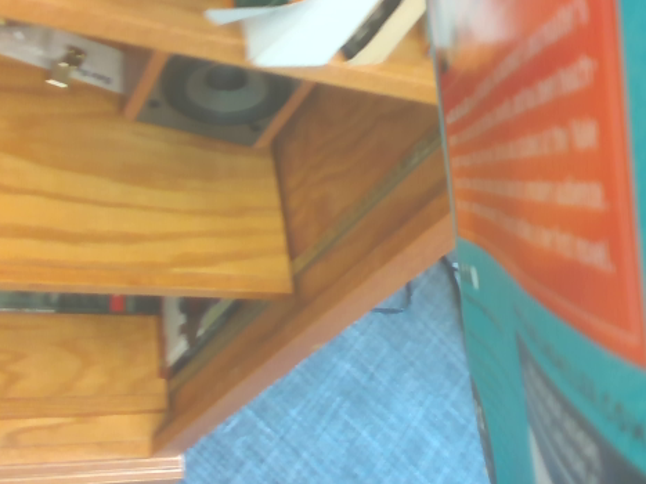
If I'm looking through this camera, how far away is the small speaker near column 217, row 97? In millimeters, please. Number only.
804
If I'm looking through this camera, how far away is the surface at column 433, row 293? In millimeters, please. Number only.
1458
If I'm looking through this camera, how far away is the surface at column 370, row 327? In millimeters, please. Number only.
1364
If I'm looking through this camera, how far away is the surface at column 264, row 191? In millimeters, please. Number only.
848
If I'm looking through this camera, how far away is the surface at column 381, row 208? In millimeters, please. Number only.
672
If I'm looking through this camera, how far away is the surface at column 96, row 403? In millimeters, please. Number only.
1036
